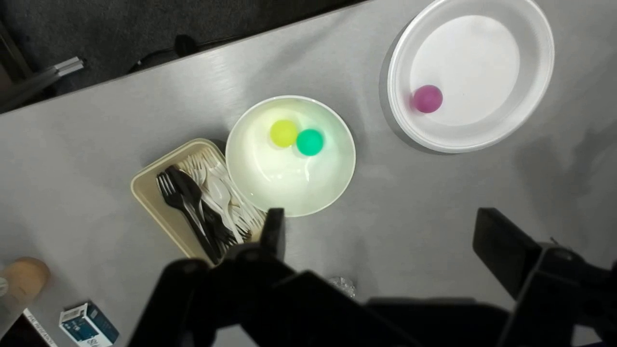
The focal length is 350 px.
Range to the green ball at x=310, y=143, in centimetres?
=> 50
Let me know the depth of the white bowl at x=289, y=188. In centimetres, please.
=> 55
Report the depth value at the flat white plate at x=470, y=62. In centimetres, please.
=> 50
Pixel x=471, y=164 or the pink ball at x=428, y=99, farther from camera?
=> pixel x=471, y=164
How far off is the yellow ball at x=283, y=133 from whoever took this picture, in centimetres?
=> 50
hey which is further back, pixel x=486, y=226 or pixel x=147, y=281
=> pixel x=147, y=281
